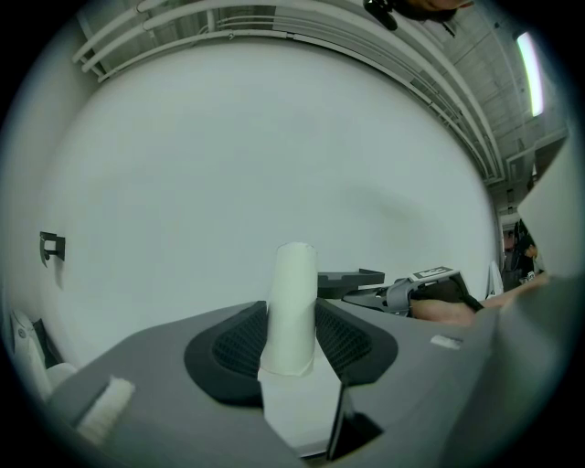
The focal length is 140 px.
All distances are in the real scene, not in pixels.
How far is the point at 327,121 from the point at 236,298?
55.7 cm

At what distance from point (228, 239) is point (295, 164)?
0.24 m

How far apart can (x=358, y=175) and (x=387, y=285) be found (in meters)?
0.33

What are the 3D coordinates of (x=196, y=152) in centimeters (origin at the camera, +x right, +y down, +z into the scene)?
(-24.9, -21.0, 28.3)

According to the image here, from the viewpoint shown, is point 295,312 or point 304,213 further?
point 304,213

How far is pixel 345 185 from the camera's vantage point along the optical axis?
34.1cm

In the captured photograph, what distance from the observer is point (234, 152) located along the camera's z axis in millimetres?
300

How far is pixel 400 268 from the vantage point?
1.139ft

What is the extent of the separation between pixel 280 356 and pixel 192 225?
0.976 ft

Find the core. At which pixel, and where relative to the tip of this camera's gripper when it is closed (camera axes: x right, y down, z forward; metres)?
(292, 306), offset (-0.008, 0.009, -0.002)

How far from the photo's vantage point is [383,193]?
0.36m

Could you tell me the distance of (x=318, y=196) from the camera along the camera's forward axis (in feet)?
1.06

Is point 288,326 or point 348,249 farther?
point 348,249

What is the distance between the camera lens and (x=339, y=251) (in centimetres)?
31.6

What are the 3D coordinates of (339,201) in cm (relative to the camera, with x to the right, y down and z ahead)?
(11.8, -7.9, 33.2)

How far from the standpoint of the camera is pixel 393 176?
1.255 feet

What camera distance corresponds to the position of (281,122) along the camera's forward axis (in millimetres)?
333
